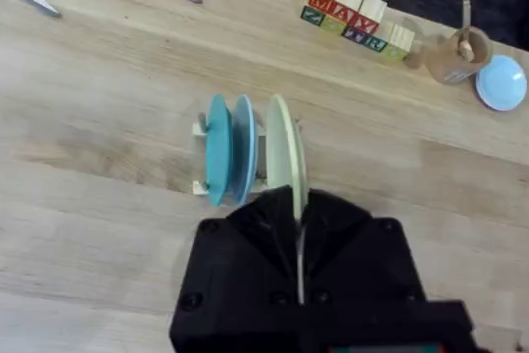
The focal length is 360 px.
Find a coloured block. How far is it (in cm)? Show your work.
Pixel: (332, 25)
Opposite edges: (322, 20), (343, 30)
Span in pixels = √((343 − 322)² + (30 − 20)²) = 23 px
Physical span ≈ 3.1 cm
Distance = focal length × physical span / span in pixels = 360 × 3.1 / 23 = 48.5 cm
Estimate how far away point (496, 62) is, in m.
0.515
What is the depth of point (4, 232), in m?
0.373
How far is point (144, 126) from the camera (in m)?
0.417
